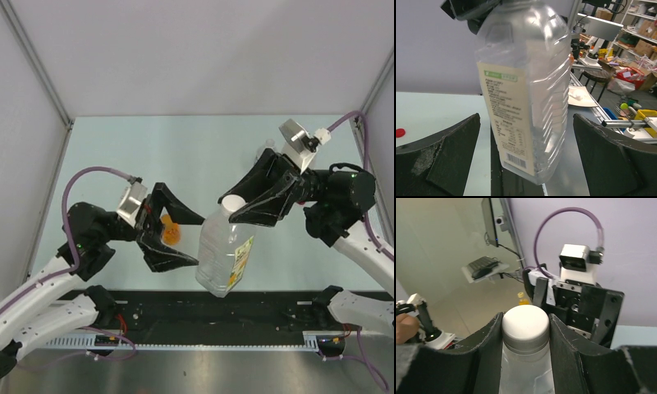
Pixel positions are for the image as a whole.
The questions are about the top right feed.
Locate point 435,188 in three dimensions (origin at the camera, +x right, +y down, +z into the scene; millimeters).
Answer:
(-47, 46, 80)

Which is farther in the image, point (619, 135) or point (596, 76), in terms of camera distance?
point (596, 76)

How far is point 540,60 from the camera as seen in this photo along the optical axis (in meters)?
0.125

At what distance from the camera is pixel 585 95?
966 millimetres

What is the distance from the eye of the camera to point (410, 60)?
0.700 meters

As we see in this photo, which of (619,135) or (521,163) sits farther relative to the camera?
(521,163)

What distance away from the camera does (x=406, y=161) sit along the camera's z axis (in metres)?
0.061

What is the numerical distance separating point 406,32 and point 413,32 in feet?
0.084

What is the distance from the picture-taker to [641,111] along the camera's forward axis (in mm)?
2308

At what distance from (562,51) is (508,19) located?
5.7 cm

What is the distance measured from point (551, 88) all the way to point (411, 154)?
0.111 m

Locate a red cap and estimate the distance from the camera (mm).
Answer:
[399,131], 529 mm

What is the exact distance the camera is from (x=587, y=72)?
1.737m

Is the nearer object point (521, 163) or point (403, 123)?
point (521, 163)

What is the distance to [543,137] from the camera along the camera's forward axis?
6.47 inches

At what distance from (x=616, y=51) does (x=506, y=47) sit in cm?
514.9

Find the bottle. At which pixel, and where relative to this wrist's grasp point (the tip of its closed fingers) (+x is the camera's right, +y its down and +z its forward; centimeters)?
(522,90), offset (-0.3, -2.5, -1.8)

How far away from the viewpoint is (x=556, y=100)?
0.538 feet

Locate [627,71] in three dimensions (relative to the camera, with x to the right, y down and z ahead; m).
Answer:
(2.095, -0.574, 3.338)
